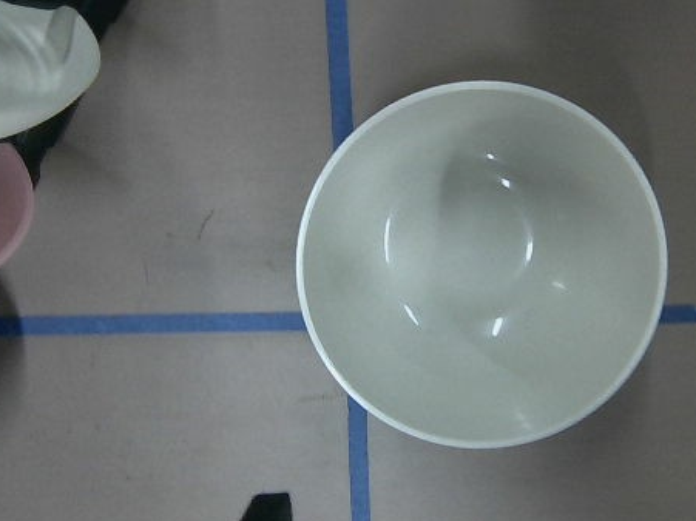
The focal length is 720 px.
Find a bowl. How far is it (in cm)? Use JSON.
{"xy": [483, 244], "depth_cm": 36.1}
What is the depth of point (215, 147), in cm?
34.4
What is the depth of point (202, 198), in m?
0.348
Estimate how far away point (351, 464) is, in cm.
37.9
